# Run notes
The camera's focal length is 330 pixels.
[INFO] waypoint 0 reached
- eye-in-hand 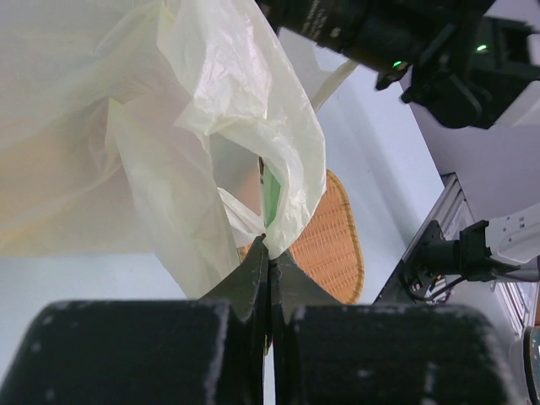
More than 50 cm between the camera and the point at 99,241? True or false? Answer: false
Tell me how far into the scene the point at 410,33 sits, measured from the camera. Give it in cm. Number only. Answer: 23.9
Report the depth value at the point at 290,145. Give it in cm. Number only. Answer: 12.7
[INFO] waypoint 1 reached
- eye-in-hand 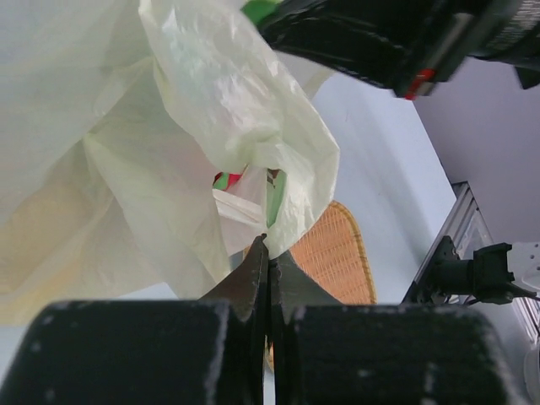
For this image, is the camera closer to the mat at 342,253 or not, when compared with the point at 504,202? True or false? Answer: true
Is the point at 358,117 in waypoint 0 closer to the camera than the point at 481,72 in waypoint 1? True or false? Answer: true
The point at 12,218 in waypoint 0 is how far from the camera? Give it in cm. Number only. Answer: 23.7
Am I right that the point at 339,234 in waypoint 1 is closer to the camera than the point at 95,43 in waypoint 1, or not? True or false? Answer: false
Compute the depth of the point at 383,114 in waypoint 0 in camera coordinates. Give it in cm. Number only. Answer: 64.2
